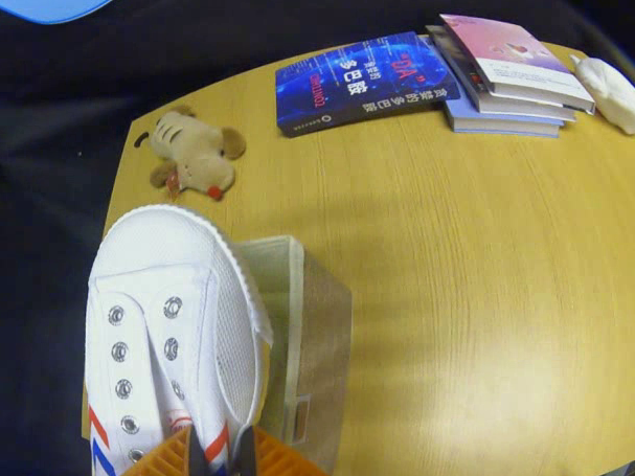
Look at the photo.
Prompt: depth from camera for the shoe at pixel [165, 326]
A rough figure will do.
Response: 5 inches

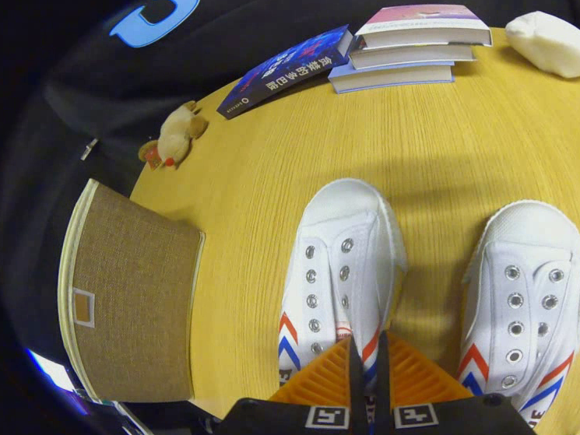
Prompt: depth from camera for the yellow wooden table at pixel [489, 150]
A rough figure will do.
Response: 7 inches

